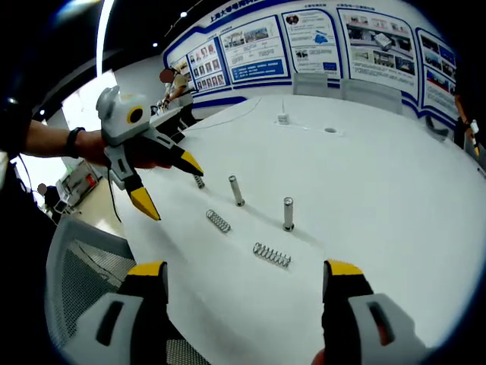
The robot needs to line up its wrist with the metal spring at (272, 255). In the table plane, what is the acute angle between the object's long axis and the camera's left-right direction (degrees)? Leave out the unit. 36
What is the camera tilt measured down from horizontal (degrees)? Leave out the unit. 38
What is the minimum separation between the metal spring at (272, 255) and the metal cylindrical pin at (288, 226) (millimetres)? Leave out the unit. 35
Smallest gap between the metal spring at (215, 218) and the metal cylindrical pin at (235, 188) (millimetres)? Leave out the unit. 36
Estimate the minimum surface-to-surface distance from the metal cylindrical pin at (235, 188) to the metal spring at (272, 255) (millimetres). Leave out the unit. 85
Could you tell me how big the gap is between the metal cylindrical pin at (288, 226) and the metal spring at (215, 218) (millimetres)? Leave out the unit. 82
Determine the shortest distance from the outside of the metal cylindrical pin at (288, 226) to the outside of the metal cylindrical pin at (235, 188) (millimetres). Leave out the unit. 83
